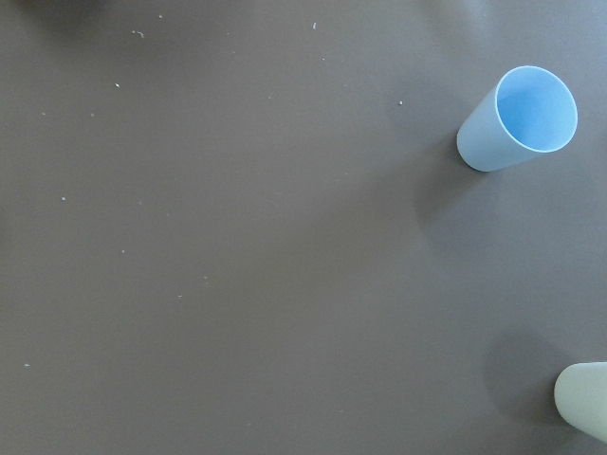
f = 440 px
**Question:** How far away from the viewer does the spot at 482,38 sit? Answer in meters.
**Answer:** The camera is 0.470m from the spot at 482,38.

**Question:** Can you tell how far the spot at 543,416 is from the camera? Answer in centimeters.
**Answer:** 39.9cm.

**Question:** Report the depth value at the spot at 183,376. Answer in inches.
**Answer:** About 13.9in from the camera.

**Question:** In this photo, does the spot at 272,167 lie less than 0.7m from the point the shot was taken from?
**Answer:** yes

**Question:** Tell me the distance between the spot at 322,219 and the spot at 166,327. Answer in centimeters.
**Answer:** They're about 16.2cm apart.

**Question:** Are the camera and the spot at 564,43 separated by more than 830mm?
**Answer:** no

